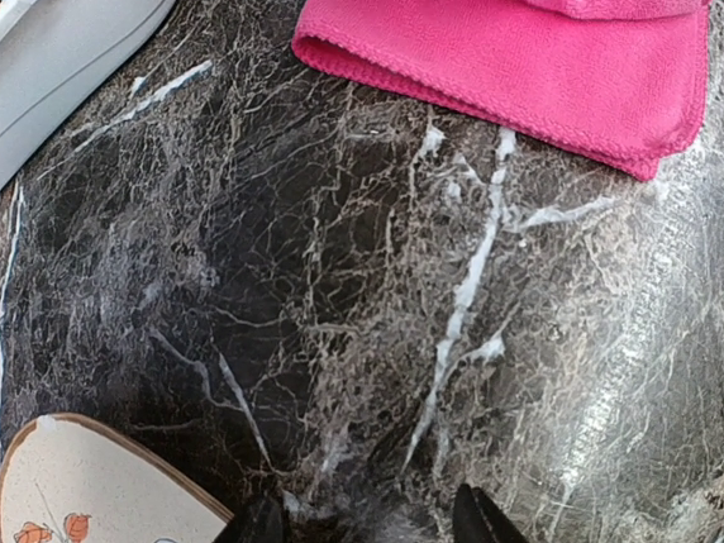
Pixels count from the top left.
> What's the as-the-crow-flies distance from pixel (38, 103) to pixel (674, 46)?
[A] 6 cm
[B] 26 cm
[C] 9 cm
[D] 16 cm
[B] 26 cm
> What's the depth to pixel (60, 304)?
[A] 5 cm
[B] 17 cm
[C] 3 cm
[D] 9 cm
[B] 17 cm
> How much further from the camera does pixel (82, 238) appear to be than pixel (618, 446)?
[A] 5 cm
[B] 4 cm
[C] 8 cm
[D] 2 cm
[A] 5 cm
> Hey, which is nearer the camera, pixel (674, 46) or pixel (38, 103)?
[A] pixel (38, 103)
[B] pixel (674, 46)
[B] pixel (674, 46)
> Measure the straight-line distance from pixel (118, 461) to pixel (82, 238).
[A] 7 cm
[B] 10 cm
[B] 10 cm
